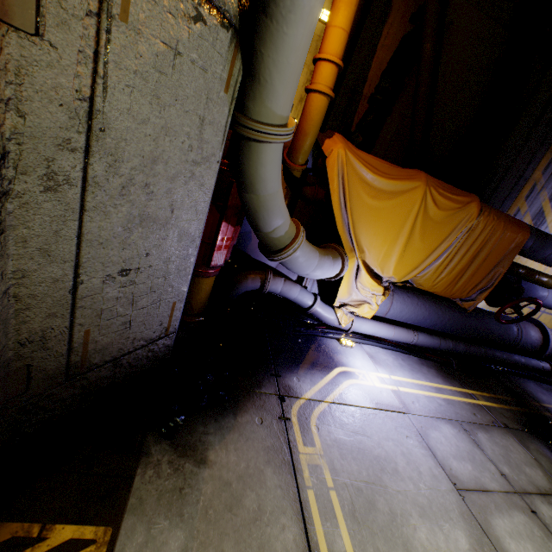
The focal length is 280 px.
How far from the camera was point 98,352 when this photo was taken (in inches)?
68.1

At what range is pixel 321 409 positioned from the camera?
2646mm

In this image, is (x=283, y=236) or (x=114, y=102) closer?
(x=114, y=102)

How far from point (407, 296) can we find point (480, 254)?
1.30m

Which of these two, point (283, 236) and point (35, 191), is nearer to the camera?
point (35, 191)

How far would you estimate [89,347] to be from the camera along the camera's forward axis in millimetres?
1647

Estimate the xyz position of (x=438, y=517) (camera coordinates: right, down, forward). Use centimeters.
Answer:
(122, 181, 207)

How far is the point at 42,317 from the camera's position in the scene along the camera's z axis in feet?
4.35

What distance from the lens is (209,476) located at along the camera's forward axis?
1.78 metres

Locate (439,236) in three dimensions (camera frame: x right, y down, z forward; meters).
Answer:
(2.44, -0.59, 4.12)

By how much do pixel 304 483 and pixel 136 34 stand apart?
2.69m

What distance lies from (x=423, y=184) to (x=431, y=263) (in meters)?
1.38

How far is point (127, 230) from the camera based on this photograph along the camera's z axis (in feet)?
4.92

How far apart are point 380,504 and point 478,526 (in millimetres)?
835

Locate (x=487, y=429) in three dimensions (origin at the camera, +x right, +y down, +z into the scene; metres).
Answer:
(2.51, 1.82, 3.28)

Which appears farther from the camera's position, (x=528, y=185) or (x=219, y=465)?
(x=528, y=185)

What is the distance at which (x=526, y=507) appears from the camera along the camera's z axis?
2.44m

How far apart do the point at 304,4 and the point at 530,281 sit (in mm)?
6081

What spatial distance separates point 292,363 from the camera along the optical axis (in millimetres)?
3123

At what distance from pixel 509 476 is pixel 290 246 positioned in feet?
10.2

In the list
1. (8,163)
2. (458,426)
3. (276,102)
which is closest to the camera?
(8,163)

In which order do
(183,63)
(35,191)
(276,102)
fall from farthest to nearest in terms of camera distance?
(276,102) > (183,63) > (35,191)

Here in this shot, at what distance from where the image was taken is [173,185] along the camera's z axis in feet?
5.33
